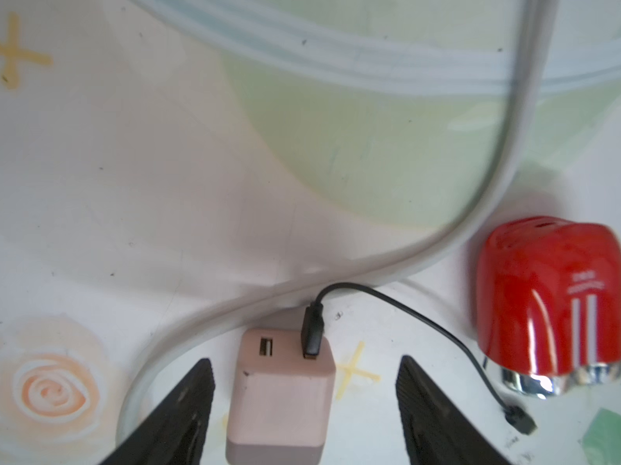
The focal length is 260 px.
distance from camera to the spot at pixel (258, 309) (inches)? Approx. 5 in
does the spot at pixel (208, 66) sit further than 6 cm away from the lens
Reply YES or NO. YES
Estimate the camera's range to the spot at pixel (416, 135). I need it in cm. Approx. 12 cm
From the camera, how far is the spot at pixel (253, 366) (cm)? Approx. 11 cm
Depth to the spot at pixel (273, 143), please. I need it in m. Approx. 0.11 m
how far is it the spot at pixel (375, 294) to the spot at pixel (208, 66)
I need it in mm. Approx. 116 mm
